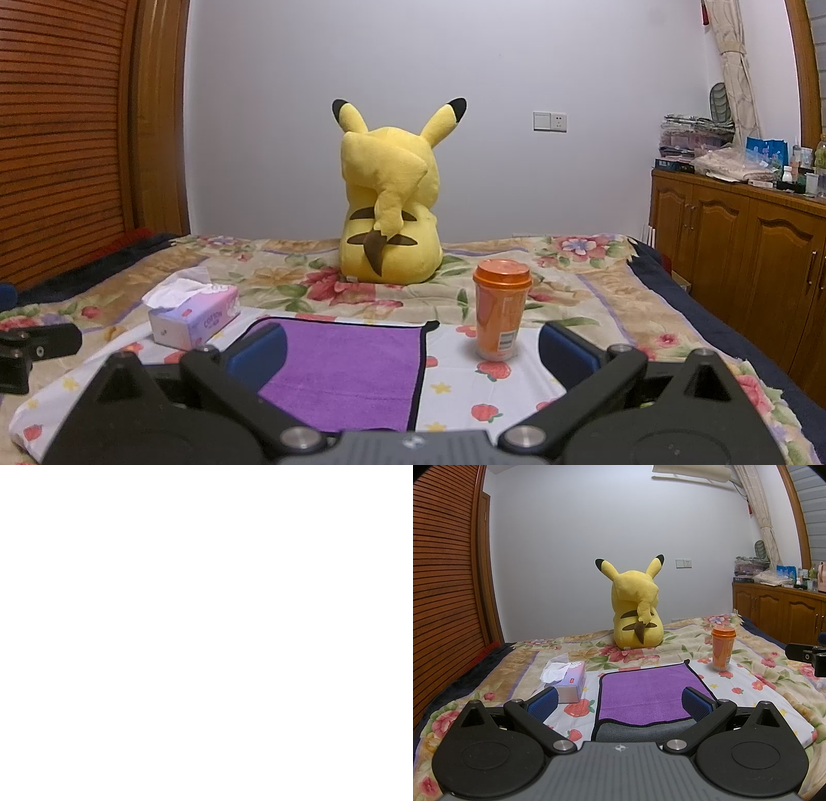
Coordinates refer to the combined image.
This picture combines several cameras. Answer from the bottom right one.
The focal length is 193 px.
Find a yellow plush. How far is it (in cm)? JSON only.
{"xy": [635, 617], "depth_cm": 85.5}
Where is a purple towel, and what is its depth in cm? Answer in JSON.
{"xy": [645, 692], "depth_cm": 50.6}
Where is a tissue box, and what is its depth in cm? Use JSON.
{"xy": [568, 682], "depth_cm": 48.6}
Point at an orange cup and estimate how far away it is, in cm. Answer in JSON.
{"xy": [723, 649], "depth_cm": 54.4}
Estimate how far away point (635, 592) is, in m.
0.801
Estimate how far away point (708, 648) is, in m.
0.804
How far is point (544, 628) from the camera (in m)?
1.885
